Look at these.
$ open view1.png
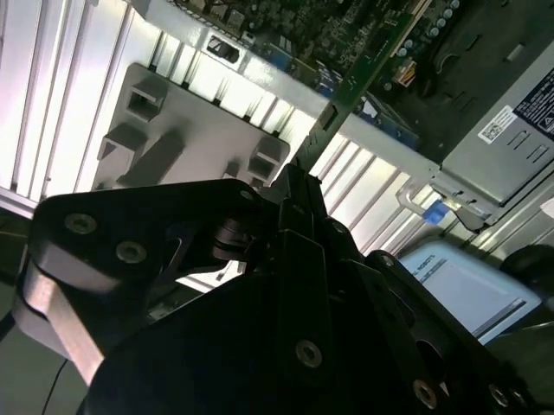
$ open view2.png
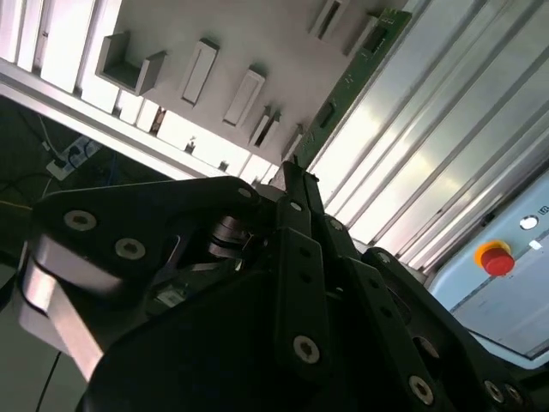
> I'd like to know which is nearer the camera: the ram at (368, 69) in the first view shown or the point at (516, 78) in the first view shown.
ram at (368, 69) in the first view shown
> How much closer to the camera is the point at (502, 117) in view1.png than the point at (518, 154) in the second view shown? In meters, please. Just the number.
0.113
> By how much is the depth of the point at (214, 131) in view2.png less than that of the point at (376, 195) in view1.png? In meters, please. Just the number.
0.120
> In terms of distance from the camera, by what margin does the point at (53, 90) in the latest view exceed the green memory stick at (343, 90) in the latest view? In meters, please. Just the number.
0.164
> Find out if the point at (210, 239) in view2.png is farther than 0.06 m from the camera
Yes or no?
yes
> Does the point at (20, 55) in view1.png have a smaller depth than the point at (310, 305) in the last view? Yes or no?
no
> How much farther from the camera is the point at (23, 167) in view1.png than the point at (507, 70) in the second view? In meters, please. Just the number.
0.152
